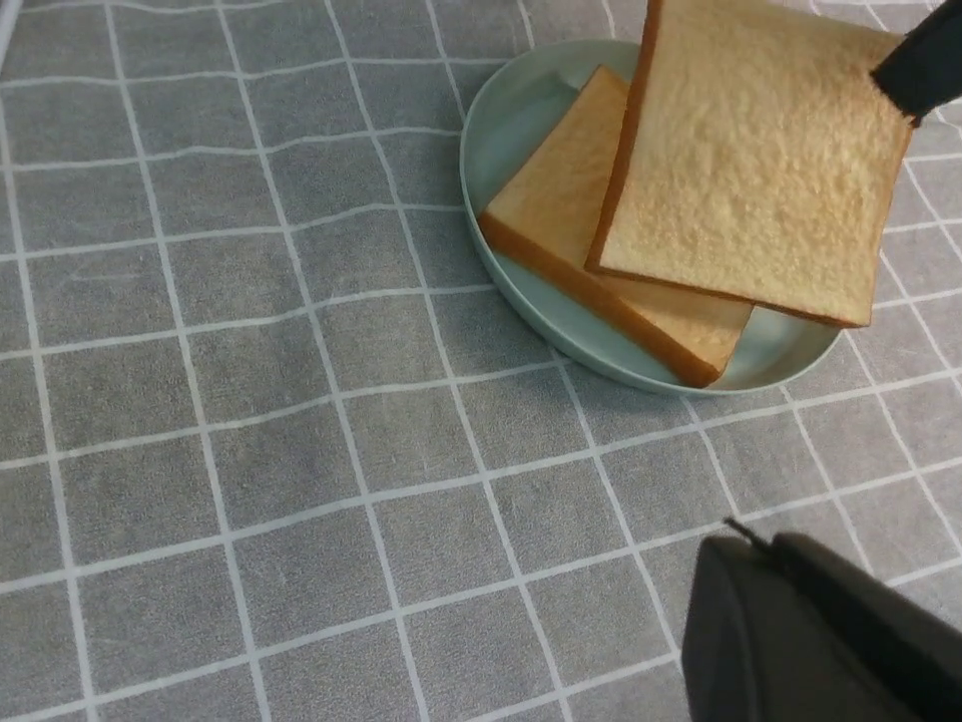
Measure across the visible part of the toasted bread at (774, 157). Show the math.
Physical span ~ 10.8 cm
Endpoints: (623, 123), (894, 184)
Span in pixels = sqrt((894 - 623)**2 + (184 - 123)**2) = 278 px
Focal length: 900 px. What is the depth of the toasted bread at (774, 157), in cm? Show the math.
Depth = focal length * physical span / span in pixels = 900 * 10.8 / 278 = 35.0 cm
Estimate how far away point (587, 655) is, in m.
0.311
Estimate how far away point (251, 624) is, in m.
0.278
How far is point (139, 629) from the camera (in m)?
0.268
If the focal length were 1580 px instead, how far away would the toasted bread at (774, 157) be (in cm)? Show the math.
Depth = focal length * physical span / span in pixels = 1580 * 10.8 / 278 = 61.4 cm
